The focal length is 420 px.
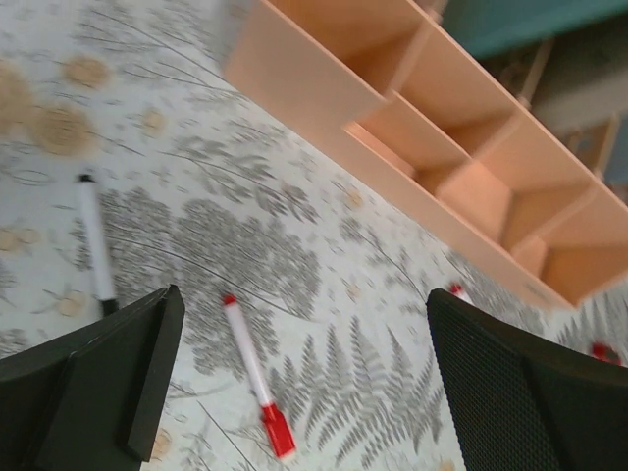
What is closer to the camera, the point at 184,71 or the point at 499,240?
the point at 184,71

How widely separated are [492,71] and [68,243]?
1.001 feet

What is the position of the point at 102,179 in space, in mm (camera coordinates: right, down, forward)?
(-124, -33, 244)

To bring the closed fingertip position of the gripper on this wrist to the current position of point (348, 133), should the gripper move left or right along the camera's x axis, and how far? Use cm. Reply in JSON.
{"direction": "right", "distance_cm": 2.6}

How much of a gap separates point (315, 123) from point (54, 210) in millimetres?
163

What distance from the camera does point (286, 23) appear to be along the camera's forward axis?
0.672ft

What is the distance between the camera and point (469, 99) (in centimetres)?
27.5

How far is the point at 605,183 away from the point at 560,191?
56 millimetres

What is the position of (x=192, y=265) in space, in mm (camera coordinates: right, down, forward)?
(-75, 19, 260)

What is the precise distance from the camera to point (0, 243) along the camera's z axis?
220 mm

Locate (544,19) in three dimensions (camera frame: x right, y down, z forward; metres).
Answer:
(0.124, -0.116, 0.227)

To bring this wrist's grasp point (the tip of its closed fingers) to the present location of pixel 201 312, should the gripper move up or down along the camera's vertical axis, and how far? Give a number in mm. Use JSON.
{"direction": "down", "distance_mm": 27}

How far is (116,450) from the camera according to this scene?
0.097m

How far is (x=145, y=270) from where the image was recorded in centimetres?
24.9

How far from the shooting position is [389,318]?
31.4cm

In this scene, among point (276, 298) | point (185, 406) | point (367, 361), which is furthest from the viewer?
point (367, 361)

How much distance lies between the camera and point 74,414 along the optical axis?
80 mm

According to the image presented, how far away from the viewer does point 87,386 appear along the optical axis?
84mm

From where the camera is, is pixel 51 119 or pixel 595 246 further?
pixel 595 246

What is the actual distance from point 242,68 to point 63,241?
146 millimetres

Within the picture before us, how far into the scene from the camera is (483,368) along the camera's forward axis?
0.332 ft

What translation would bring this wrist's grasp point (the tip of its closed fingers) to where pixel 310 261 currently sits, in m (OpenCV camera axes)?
(0.001, -0.002, 0.143)

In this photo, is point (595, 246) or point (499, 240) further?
point (595, 246)

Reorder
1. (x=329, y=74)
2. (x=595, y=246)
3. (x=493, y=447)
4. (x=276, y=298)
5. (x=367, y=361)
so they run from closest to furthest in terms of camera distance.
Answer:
(x=493, y=447), (x=329, y=74), (x=276, y=298), (x=367, y=361), (x=595, y=246)

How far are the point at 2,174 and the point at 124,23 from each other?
0.379 ft

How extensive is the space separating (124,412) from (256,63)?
206 mm

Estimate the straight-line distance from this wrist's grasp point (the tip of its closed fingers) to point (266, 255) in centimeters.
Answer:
13.4
